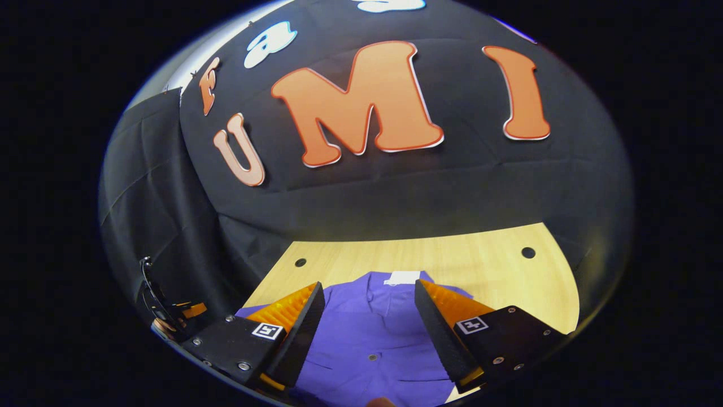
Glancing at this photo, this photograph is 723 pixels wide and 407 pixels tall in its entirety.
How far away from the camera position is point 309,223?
67.5 centimetres

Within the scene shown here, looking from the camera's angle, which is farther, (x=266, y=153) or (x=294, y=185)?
(x=294, y=185)

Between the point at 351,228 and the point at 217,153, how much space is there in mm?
644

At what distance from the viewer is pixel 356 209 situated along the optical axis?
22.52 inches

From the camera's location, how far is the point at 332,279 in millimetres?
563

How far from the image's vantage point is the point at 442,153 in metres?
0.371

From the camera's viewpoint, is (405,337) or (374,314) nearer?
(405,337)

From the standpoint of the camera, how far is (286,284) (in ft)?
1.886

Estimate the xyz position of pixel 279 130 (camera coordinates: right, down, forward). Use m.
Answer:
(-0.221, -0.236, 0.401)

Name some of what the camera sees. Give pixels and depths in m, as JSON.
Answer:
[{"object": "white label", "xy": [402, 277], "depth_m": 0.485}]

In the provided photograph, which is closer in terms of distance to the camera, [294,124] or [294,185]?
[294,124]

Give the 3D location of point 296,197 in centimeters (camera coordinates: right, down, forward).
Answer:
(-22.1, -4.7, 57.9)

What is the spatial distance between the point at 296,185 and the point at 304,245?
38.2 cm

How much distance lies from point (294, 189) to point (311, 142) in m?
0.201

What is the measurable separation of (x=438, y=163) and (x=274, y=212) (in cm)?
61.7

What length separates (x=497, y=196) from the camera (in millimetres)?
419

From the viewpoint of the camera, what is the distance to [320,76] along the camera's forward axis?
0.281 metres

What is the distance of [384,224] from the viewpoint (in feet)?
1.987
